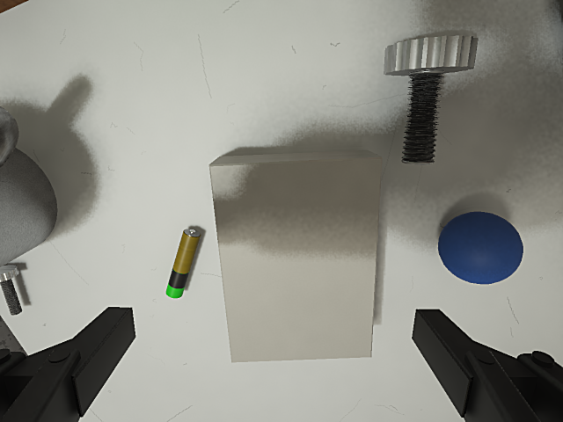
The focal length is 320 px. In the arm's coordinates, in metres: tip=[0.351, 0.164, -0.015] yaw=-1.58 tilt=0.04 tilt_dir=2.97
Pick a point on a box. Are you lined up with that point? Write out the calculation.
Box: at (298, 252)
Where the gripper would land: (276, 249)
Gap right in the image ≈ 0.011 m
Gap up in the image ≈ -0.002 m
Image right, in the arm's axes = (cos(yaw), sin(yaw)) = (cos(-1.58), sin(-1.58)) = (-0.009, -1.000)
Image up, in the arm's axes = (-sin(yaw), cos(yaw)) = (1.000, -0.009)
Move = gap right × image right + gap up × image up = 0.011 × (-0.009, -1.000) + (-0.002) × (1.000, -0.009) = (-0.002, -0.011) m
Target = tip + move = (0.351, 0.164) + (-0.002, -0.011) = (0.349, 0.153) m
Length of the move = √((-0.002)² + (-0.011)²) = 0.011 m
Lined up (within 0.02 m)? 0.011 < 0.02, so yes
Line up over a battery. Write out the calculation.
Battery: at (183, 263)
Where the gripper would land: (276, 249)
Gap right in the image ≈ -0.056 m
Gap up in the image ≈ -0.019 m
Image right, in the arm's axes = (cos(yaw), sin(yaw)) = (cos(-1.58), sin(-1.58)) = (-0.009, -1.000)
Image up, in the arm's axes = (-sin(yaw), cos(yaw)) = (1.000, -0.009)
Move = gap right × image right + gap up × image up = -0.056 × (-0.009, -1.000) + (-0.019) × (1.000, -0.009) = (-0.018, 0.056) m
Target = tip + move = (0.351, 0.164) + (-0.018, 0.056) = (0.333, 0.220) m
Length of the move = √((-0.018)² + 0.056²) = 0.059 m
Lined up already (within 0.02 m)? 0.059 ≥ 0.02, so no
